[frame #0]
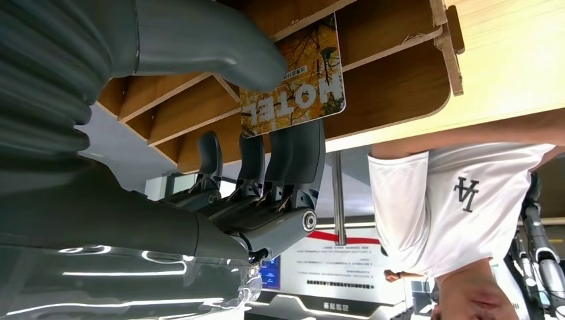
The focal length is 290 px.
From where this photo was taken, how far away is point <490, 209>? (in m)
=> 0.597 m
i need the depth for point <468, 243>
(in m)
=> 0.609 m
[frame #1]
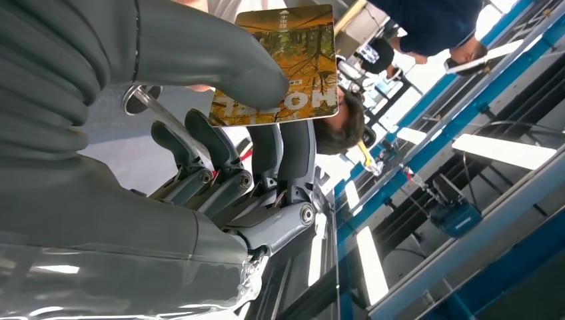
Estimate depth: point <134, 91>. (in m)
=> 1.790 m
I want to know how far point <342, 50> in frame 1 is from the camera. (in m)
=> 2.190 m
